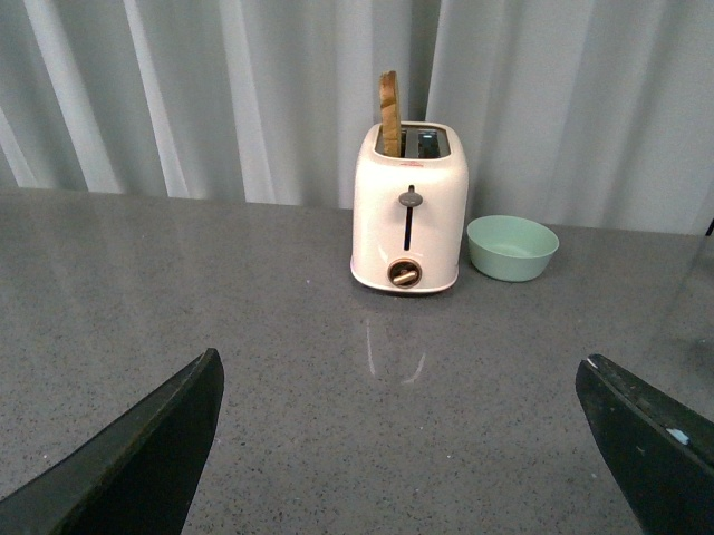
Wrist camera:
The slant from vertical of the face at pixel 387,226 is 0 deg.
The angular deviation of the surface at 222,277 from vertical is 90 deg.
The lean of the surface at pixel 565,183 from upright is 2 deg.
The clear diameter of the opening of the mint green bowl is 12.3 cm.
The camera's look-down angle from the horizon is 31 deg.
